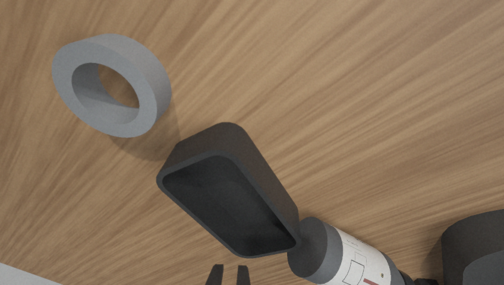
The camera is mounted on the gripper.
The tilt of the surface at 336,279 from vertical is 71°.
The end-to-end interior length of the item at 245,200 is 99 mm.
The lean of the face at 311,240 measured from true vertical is 0°.
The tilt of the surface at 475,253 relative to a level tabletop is 90°.
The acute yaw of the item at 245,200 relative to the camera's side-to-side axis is 60°.
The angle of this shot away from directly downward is 37°.
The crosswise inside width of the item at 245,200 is 50 mm.
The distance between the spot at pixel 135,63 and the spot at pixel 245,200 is 118 mm.
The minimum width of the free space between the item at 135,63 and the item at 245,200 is 21 mm.
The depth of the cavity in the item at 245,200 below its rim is 24 mm.
